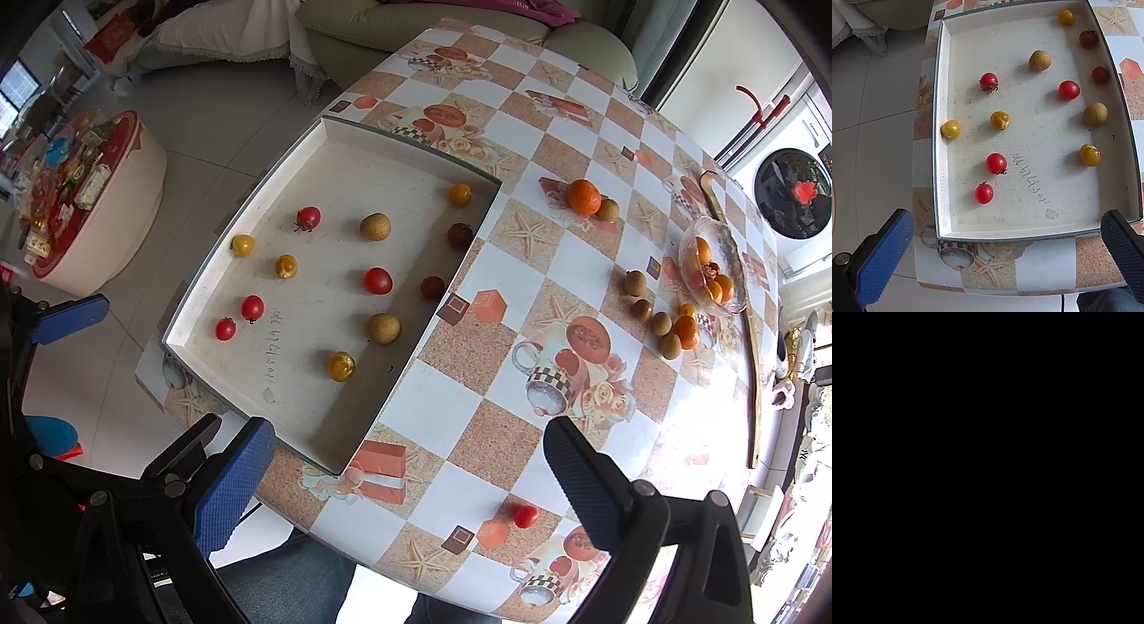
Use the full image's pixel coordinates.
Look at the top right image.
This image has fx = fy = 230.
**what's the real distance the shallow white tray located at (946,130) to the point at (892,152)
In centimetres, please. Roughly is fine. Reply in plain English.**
Straight-line distance, the shallow white tray located at (946,130) to the point at (892,152): 83 cm.

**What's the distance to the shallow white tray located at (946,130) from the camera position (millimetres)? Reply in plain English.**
From where the picture was taken, the shallow white tray located at (946,130) is about 257 mm away.

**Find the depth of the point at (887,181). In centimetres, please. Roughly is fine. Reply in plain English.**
From the lens, the point at (887,181) is about 97 cm away.

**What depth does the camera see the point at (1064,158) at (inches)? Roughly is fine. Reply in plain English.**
The distance from the camera to the point at (1064,158) is 9 in.

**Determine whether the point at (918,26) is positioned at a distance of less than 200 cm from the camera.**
yes

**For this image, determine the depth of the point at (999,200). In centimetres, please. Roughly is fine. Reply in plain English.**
From the viewpoint of this photo, the point at (999,200) is 25 cm away.

